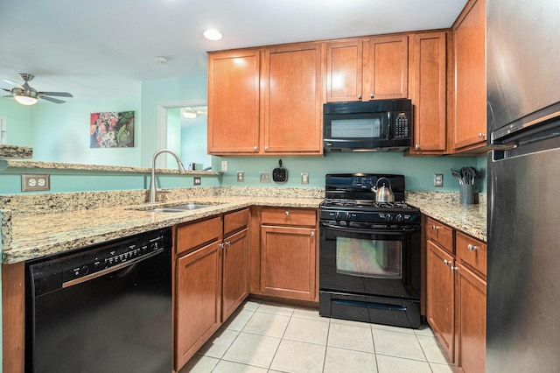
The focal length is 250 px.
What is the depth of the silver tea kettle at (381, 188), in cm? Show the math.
Endpoints: (382, 176), (382, 203)
Actual size ≈ 23.1 cm
Size in the image = 203 − 176 = 27 px
Depth = focal length × actual size / size in the image = 250 × 23.1 / 27 = 213.9 cm
